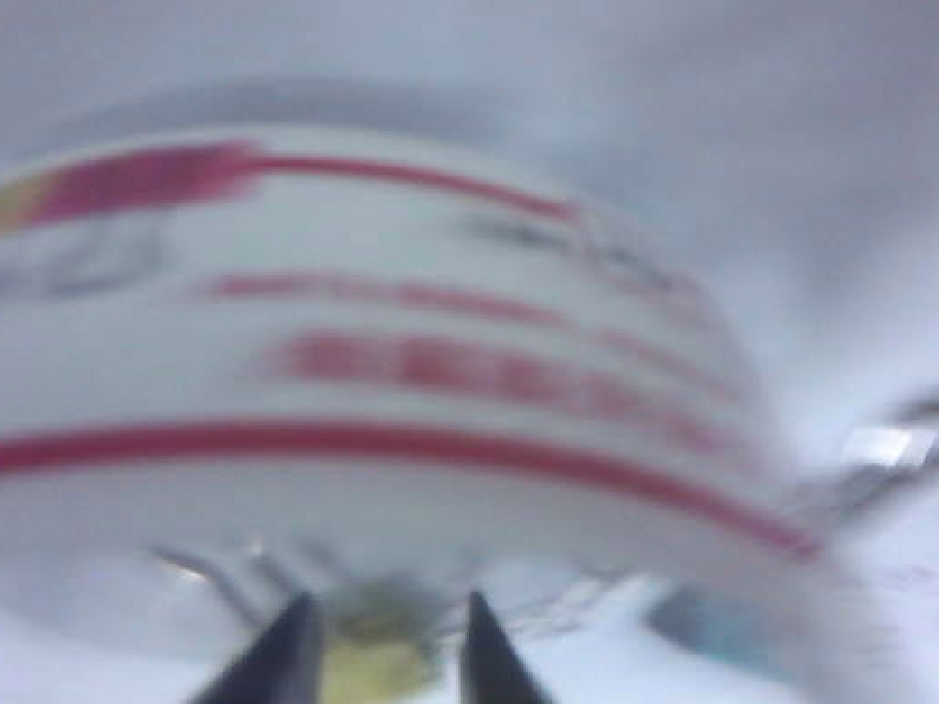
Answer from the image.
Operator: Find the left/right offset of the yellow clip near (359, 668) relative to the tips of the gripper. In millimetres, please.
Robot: left by 8
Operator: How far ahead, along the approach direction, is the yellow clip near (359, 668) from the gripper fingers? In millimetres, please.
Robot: 11
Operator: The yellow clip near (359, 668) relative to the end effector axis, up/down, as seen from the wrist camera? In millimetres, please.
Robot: down by 29
